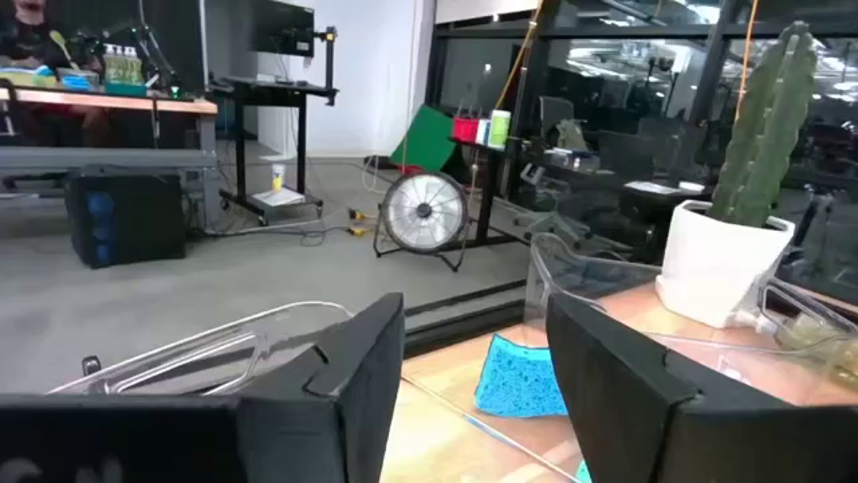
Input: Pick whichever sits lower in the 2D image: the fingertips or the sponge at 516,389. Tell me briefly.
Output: The sponge at 516,389 is lower in the 2D image.
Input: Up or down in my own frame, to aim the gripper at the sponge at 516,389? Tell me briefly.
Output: It's down.
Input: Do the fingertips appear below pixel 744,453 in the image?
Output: No.
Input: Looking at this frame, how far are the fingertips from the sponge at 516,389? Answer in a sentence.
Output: The distance separating the sponge at 516,389 from the fingertips is 257 mm.
